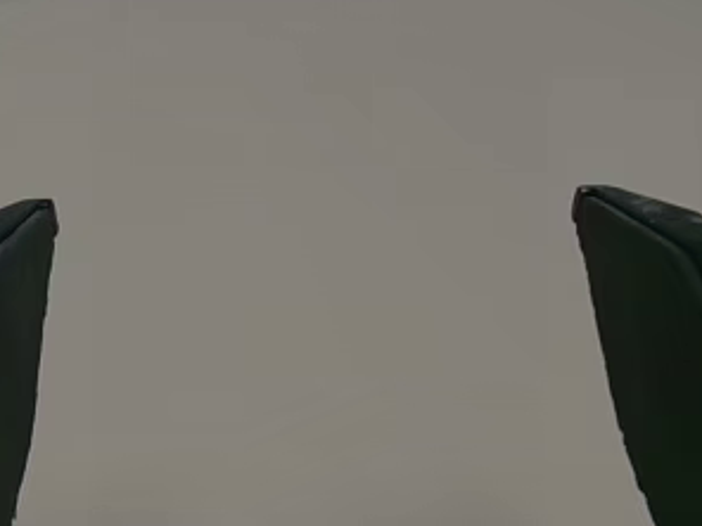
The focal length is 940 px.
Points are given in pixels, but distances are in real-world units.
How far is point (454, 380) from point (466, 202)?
82mm

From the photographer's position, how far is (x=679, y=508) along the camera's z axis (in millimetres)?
102

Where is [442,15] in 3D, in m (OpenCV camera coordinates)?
(0.042, -0.116, 0.438)

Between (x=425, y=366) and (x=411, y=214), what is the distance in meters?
0.069

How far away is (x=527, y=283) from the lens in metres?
0.301

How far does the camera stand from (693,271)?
0.101 m

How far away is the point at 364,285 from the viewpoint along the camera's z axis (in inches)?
11.56

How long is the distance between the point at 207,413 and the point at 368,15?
9.65 inches

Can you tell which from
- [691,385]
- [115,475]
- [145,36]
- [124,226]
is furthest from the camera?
[145,36]

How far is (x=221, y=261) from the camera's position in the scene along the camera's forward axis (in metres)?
0.295

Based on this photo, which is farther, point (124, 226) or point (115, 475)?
point (124, 226)

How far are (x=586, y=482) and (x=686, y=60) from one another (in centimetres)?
24.1

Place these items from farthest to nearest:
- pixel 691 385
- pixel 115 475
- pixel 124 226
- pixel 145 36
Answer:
pixel 145 36, pixel 124 226, pixel 115 475, pixel 691 385

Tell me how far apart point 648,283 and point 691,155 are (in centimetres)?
27.6

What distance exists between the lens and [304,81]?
38.3 centimetres

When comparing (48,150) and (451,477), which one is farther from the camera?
(48,150)

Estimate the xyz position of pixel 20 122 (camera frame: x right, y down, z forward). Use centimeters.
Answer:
(-12.7, -5.4, 34.7)

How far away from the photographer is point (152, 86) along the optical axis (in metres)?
0.373

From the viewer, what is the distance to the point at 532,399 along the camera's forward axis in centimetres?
26.5

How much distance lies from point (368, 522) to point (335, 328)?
0.064m

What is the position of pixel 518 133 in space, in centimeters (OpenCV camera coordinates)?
(6.3, -5.0, 36.4)

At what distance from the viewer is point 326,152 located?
1.131 ft
